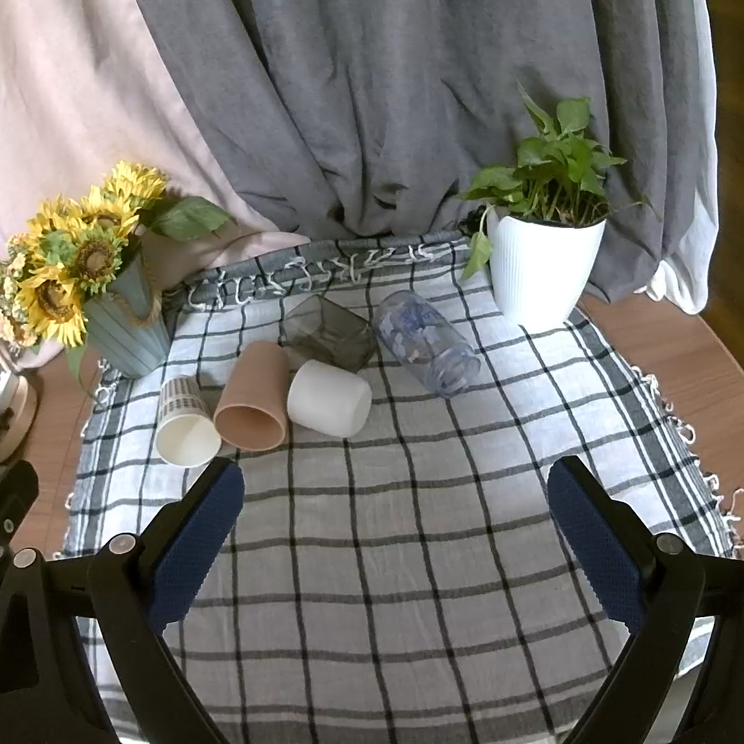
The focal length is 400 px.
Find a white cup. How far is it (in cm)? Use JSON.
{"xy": [329, 397], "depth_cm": 37.0}
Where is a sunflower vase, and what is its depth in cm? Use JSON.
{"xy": [125, 324], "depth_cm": 42.2}
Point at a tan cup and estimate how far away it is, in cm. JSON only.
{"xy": [254, 401], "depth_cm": 35.7}
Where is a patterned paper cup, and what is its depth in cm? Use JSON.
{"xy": [185, 419], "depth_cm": 35.6}
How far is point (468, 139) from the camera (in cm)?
50.3
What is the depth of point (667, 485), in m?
0.311
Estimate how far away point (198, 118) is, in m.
0.447
